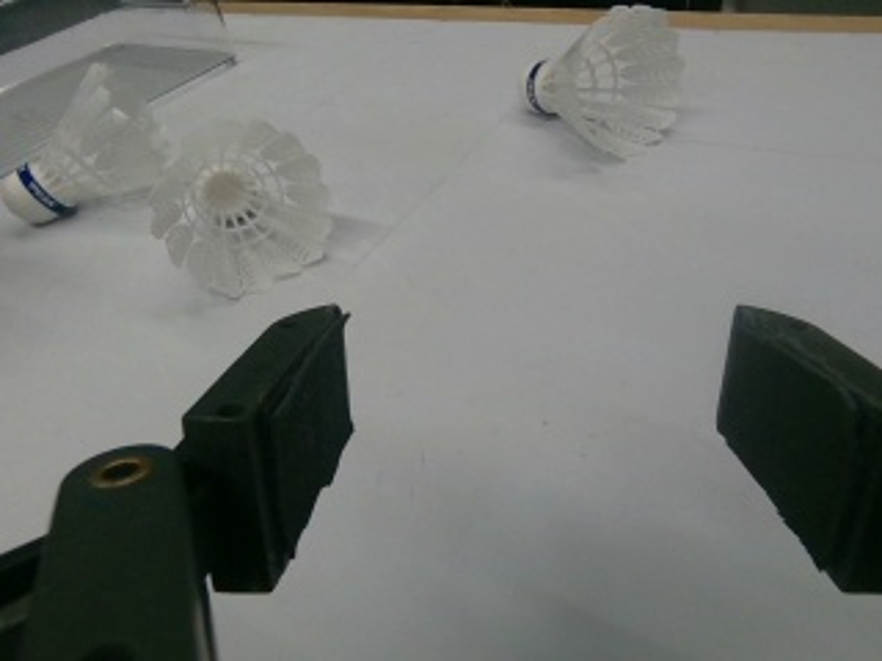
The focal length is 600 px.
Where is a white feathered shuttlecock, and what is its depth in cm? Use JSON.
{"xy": [241, 224], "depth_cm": 22.5}
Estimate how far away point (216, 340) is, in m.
0.213
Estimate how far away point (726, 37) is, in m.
0.368
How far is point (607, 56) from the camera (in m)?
0.268
